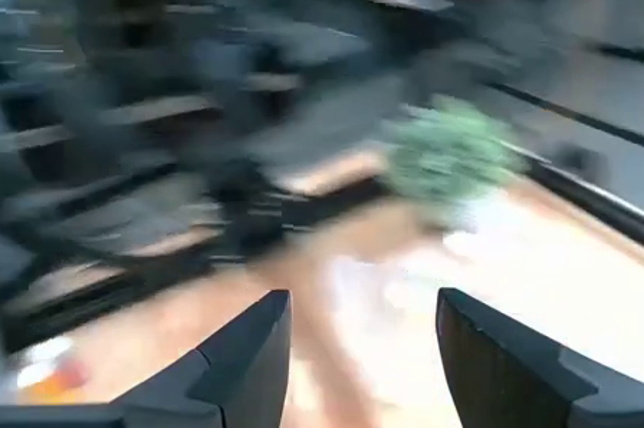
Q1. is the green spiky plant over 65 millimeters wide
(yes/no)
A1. Yes.

